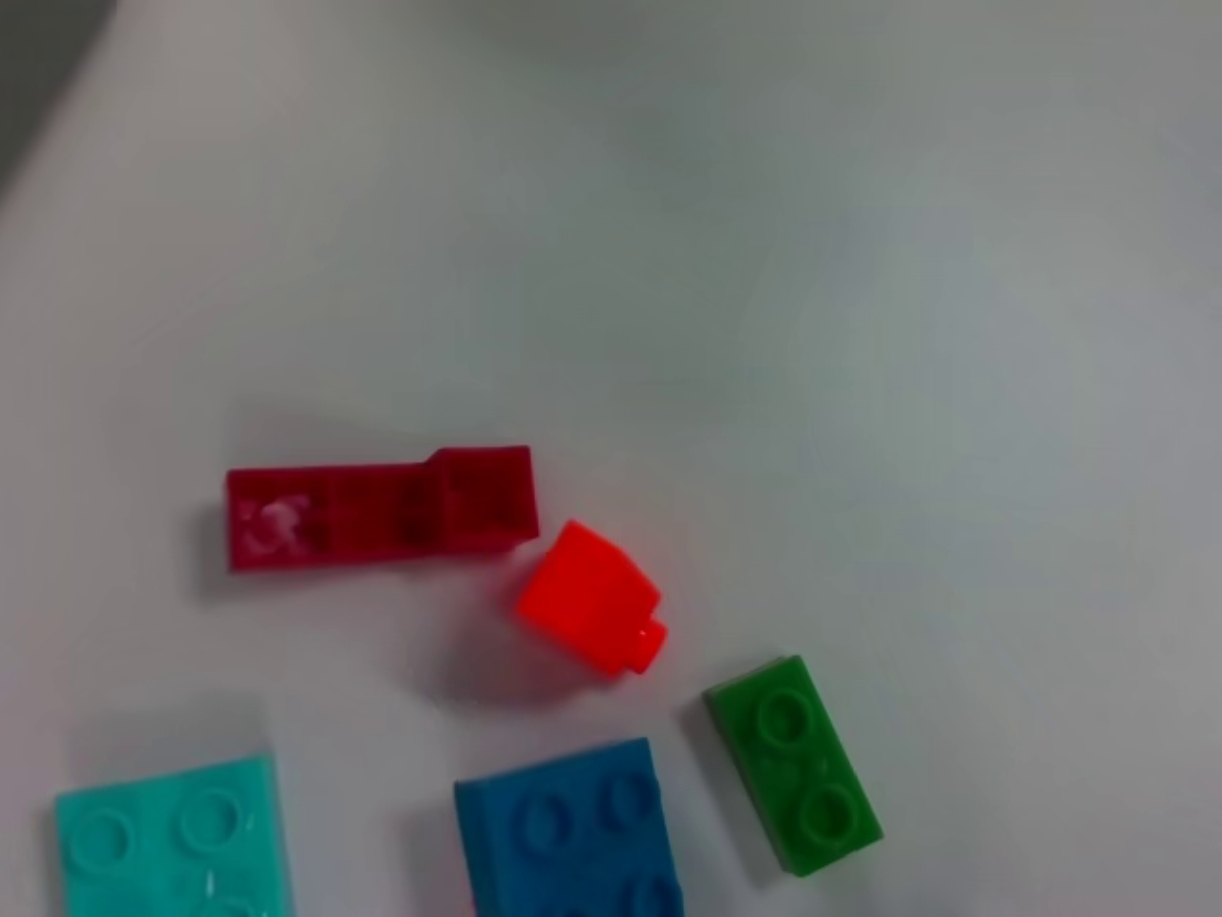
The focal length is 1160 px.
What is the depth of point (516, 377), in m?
0.202
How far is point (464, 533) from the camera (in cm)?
18.5
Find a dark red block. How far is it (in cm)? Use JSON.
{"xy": [380, 511], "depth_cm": 18.8}
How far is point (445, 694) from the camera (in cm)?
19.1
